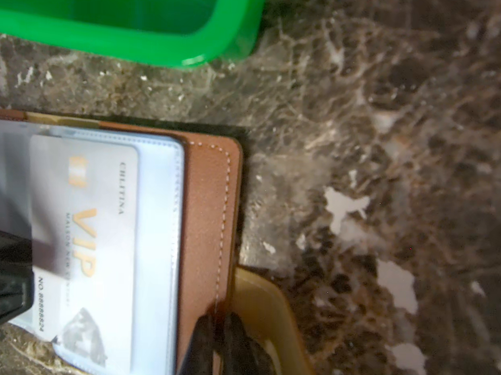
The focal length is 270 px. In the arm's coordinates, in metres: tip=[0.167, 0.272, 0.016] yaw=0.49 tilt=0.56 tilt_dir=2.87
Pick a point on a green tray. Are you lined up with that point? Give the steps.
Green tray: at (156, 12)
Where the gripper would land: (219, 321)
Offset right in the image ~ -0.022 m
Offset up in the image ~ 0.103 m
Image right, in the arm's axes = (cos(yaw), sin(yaw)) = (cos(0.49), sin(0.49)) = (0.882, 0.471)
Image up, in the arm's axes = (-sin(yaw), cos(yaw)) = (-0.471, 0.882)
Move = offset right * image right + offset up * image up = -0.022 * (0.882, 0.471) + 0.103 * (-0.471, 0.882) = (-0.068, 0.080) m
Goal = tip + move = (0.167, 0.272) + (-0.068, 0.080) = (0.099, 0.352) m
Distance to move = sqrt((-0.068)**2 + 0.080**2) = 0.105 m
Lined up (within 0.02 m)? 0.105 >= 0.02, so no
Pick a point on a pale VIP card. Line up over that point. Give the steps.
Pale VIP card: at (83, 173)
Where the gripper would land: (219, 321)
Offset right in the image ~ -0.051 m
Offset up in the image ~ 0.050 m
Image right, in the arm's axes = (cos(yaw), sin(yaw)) = (cos(0.49), sin(0.49)) = (0.882, 0.471)
Image up, in the arm's axes = (-sin(yaw), cos(yaw)) = (-0.471, 0.882)
Move = offset right * image right + offset up * image up = -0.051 * (0.882, 0.471) + 0.050 * (-0.471, 0.882) = (-0.069, 0.020) m
Goal = tip + move = (0.167, 0.272) + (-0.069, 0.020) = (0.098, 0.292) m
Distance to move = sqrt((-0.069)**2 + 0.020**2) = 0.072 m
Lined up before the move (within 0.02 m)? 0.072 >= 0.02, so no
